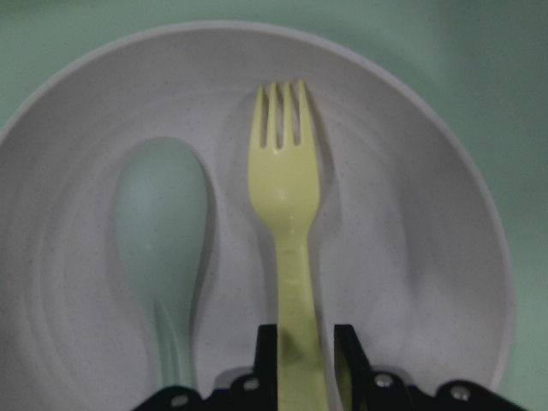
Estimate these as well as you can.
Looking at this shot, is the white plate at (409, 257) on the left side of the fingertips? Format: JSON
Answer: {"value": false}
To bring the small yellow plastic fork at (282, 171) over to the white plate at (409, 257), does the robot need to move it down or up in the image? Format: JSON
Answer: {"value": "down"}
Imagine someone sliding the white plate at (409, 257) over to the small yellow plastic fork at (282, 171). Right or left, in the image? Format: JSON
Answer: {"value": "left"}
